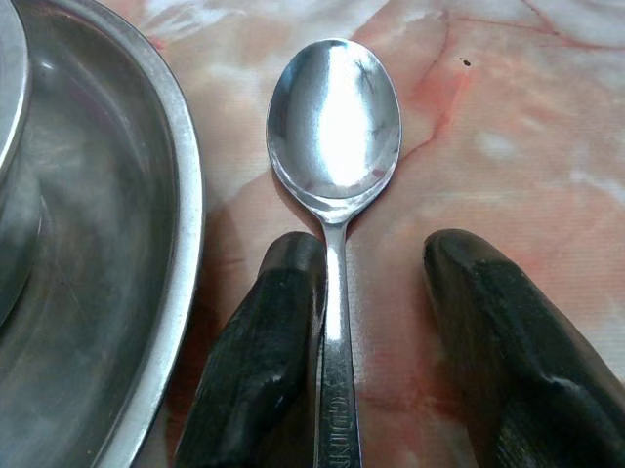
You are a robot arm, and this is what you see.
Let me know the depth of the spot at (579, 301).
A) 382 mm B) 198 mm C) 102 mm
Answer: C)
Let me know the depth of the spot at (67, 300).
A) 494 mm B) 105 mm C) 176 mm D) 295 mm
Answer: B)
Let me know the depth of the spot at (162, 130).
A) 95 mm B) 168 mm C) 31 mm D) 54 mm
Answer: A)
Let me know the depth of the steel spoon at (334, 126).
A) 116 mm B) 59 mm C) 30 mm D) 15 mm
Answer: A)
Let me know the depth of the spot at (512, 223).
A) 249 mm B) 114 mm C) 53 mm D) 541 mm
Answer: B)
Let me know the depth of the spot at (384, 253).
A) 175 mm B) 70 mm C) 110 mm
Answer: C)
